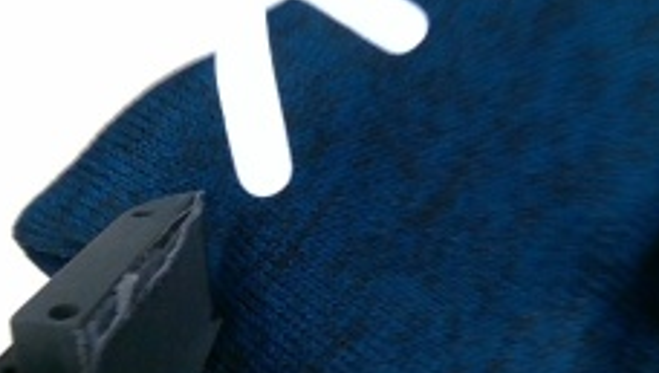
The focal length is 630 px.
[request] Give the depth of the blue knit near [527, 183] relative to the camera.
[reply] Approximately 12.3 centimeters.
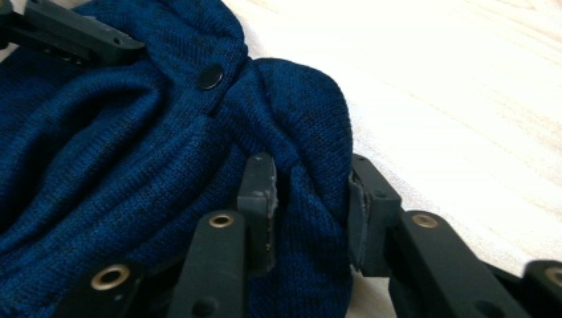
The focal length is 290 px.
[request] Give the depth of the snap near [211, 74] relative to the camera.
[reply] Approximately 10.1 centimeters.
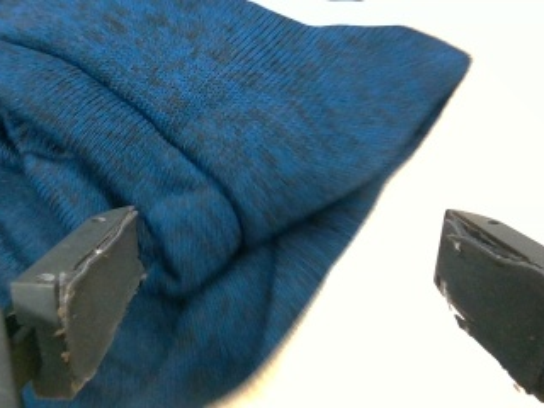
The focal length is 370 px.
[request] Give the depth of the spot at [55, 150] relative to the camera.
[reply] Approximately 13.1 centimeters.
